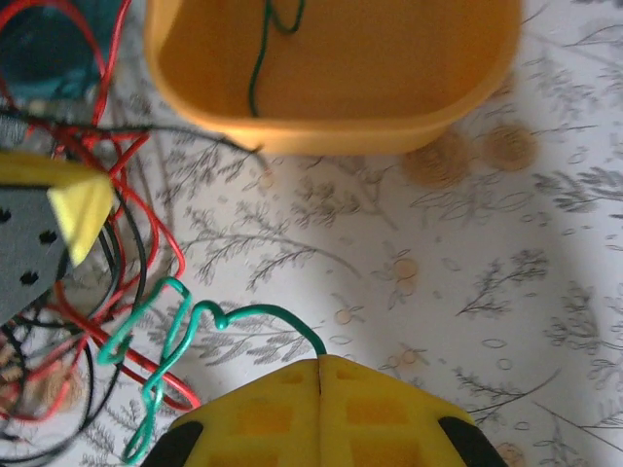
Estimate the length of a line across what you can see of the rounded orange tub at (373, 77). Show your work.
Physical span: about 14.8 cm
Opposite edges: (153, 77), (504, 77)
Span in the image = 504 - 153 = 351 px
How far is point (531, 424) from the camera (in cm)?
18.7
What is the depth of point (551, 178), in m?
0.20
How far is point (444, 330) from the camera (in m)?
0.20
